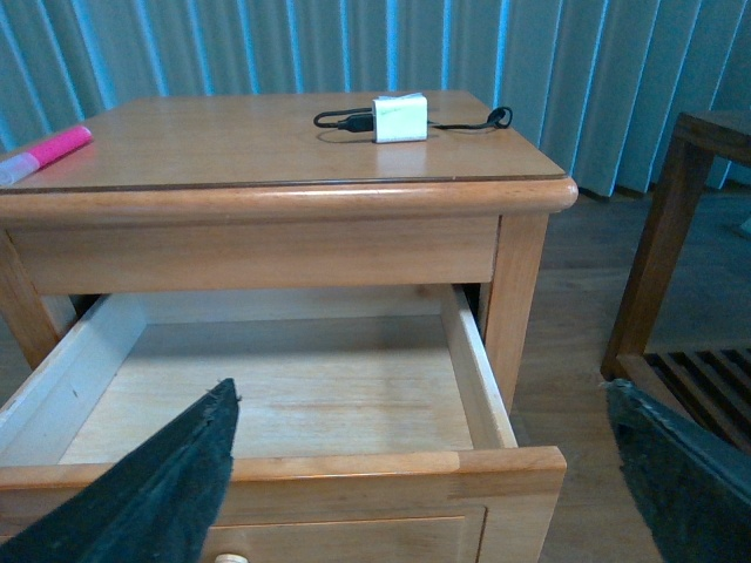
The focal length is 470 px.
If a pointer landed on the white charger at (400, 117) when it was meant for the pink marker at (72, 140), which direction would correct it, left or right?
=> left
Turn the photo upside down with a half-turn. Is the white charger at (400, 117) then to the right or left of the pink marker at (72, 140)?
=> left
